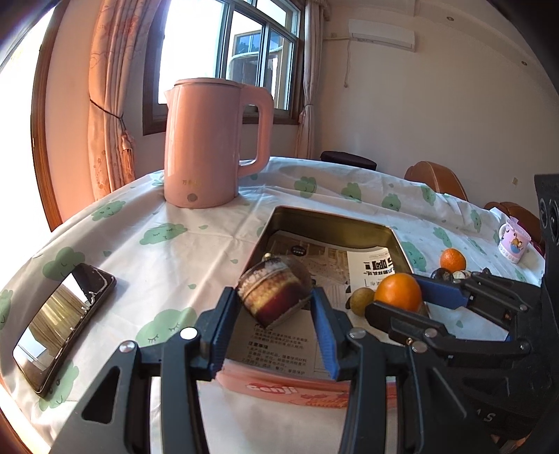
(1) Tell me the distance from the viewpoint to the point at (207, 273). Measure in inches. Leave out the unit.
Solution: 8.2
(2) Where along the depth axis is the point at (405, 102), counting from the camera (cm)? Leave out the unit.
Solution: 170.3
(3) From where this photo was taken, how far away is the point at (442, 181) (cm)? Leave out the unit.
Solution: 107.8
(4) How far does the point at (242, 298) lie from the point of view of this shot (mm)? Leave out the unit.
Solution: 107
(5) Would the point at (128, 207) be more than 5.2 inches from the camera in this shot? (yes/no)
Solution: yes
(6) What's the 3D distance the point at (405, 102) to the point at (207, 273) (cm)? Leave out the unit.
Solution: 267.6
